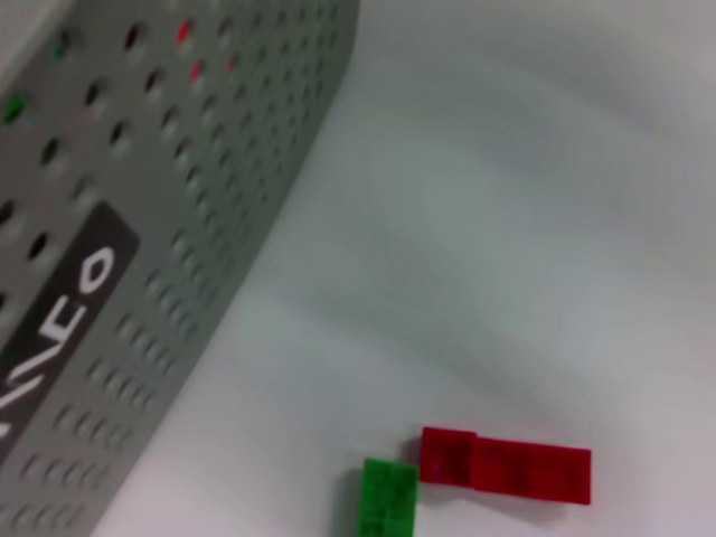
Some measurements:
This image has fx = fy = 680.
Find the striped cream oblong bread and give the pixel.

I'd need a view that shows the striped cream oblong bread, and this one doesn't.

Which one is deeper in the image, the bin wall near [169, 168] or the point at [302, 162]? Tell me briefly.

The more distant is the point at [302, 162].

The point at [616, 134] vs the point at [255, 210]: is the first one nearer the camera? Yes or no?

no

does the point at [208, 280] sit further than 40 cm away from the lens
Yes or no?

no

